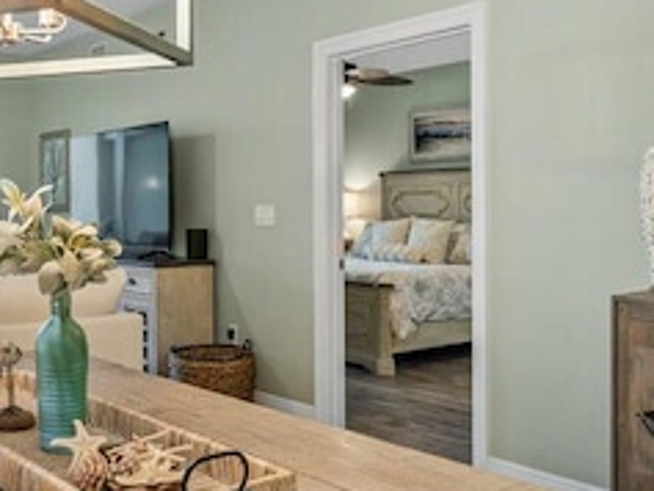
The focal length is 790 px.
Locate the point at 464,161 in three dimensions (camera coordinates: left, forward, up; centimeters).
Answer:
(-117, 724, 76)

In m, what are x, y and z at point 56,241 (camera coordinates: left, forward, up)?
(0.52, 1.46, 0.01)

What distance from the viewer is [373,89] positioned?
7890mm

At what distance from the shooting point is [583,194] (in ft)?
10.3

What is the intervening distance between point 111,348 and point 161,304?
1500 mm

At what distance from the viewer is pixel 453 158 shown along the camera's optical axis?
7335 mm

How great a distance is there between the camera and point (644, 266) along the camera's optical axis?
2983 millimetres

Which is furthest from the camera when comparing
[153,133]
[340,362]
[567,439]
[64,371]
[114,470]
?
[153,133]

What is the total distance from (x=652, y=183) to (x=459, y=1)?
1.23 meters

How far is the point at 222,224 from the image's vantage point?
484cm

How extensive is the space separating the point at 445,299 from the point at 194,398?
13.9ft

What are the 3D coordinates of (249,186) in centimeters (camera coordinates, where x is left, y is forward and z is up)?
(47, 462, 35)

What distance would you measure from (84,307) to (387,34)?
1895mm

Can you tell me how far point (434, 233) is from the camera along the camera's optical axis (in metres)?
6.80

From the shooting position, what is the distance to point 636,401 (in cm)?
261

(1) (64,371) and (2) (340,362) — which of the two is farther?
(2) (340,362)

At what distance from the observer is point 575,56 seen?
10.2 feet

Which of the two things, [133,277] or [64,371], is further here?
[133,277]

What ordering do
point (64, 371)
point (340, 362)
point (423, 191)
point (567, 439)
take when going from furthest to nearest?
1. point (423, 191)
2. point (340, 362)
3. point (567, 439)
4. point (64, 371)

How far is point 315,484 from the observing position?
1352mm

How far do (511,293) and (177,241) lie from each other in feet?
8.08

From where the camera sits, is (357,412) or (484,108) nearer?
(484,108)

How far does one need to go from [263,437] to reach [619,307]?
151 centimetres
